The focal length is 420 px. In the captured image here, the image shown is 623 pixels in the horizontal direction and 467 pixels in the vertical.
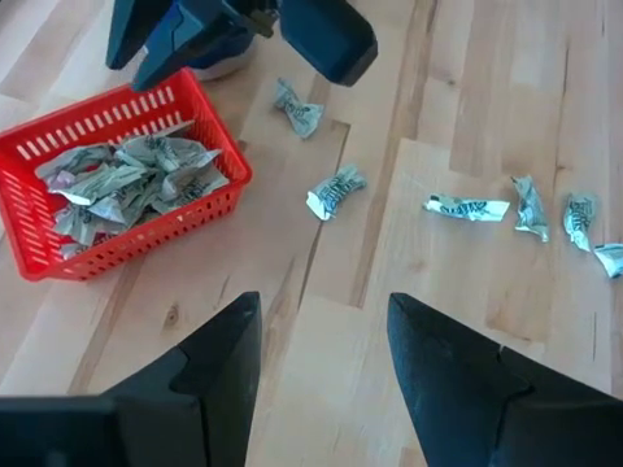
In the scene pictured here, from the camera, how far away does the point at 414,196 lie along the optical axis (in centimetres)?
34.3

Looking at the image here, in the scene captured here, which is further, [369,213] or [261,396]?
[369,213]

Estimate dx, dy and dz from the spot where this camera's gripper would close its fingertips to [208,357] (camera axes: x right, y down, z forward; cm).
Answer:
(-2.1, 0.1, -4.1)

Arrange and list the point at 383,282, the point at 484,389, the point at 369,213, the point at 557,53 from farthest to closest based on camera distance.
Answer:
the point at 557,53 → the point at 369,213 → the point at 383,282 → the point at 484,389

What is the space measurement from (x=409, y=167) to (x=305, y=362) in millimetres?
178

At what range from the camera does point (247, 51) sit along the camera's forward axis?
0.368 meters

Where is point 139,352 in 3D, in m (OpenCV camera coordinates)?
(-0.117, 0.081, 0.278)

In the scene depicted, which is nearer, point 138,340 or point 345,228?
point 138,340

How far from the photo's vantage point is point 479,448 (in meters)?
0.066

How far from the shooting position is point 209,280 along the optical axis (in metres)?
0.301

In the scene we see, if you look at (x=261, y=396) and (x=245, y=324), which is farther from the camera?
(x=261, y=396)

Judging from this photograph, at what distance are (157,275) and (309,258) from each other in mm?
112

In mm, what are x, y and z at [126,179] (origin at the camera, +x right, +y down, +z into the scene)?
(-124, -36, 274)

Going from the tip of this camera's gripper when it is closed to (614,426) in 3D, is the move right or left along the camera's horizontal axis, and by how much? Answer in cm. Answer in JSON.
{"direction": "right", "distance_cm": 2.6}

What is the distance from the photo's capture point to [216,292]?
0.979ft

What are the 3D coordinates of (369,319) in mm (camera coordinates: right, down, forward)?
(40, 61, 300)

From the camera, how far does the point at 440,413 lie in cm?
7.9

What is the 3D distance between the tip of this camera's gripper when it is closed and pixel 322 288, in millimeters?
198

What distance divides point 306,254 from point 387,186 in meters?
0.089

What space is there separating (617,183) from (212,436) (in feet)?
1.348

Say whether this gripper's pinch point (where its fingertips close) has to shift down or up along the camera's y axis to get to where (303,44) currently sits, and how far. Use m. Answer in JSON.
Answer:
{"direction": "up", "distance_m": 0.099}

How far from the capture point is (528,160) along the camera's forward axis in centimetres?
36.5

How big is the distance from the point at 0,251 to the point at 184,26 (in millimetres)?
224

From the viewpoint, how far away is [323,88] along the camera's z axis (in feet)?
1.238

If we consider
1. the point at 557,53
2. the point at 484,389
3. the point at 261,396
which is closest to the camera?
the point at 484,389

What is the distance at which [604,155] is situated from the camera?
14.70 inches

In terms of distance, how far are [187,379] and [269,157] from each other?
0.297 m
